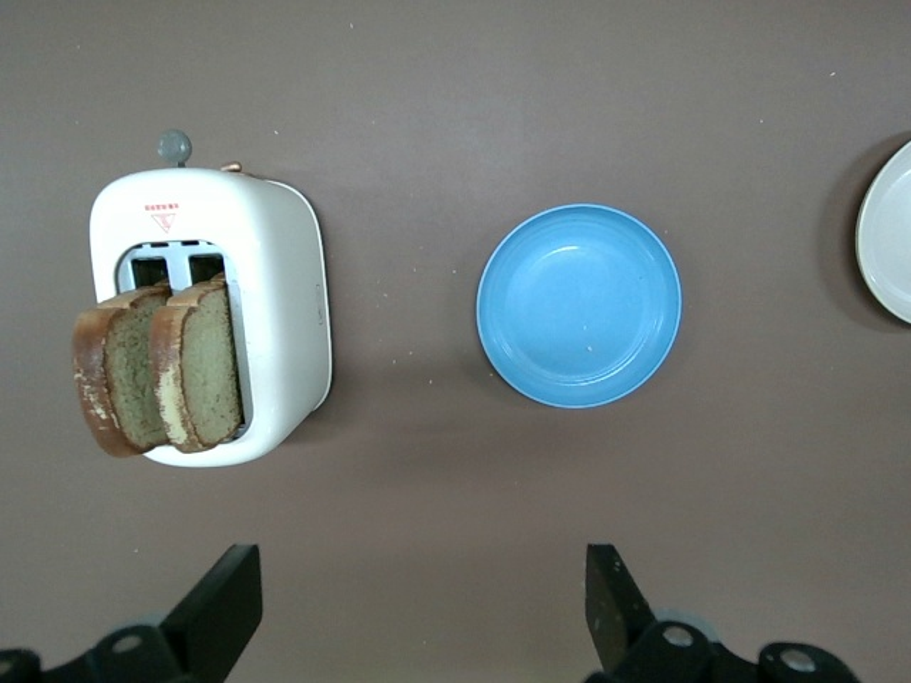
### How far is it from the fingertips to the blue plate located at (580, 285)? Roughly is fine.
0.42 metres

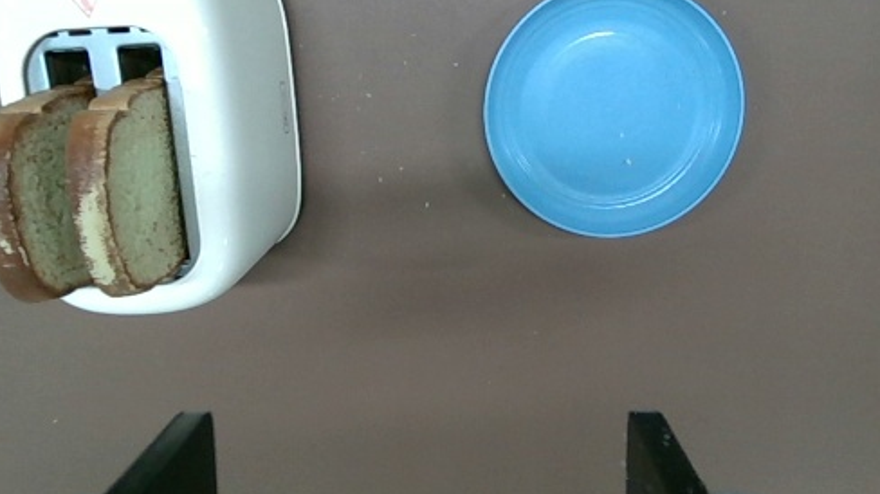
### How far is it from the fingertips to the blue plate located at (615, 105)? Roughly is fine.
0.42 metres

